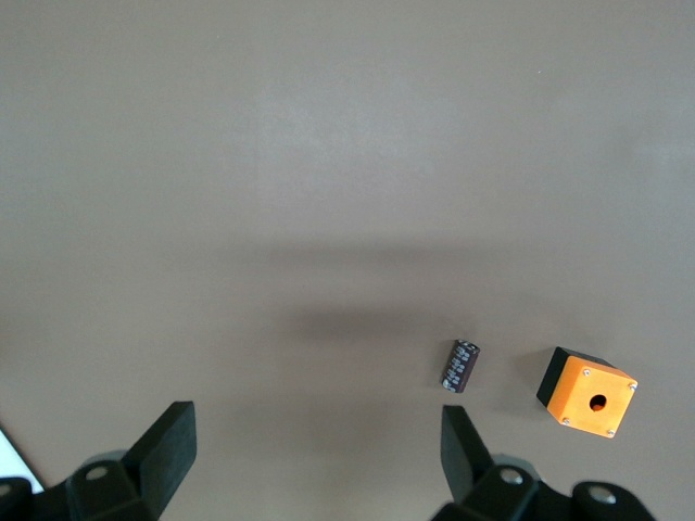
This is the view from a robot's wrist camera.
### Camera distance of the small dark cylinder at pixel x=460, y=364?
52.2 centimeters

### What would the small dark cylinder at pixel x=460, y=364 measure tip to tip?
6.5 centimeters

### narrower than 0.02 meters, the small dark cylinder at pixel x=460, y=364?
No

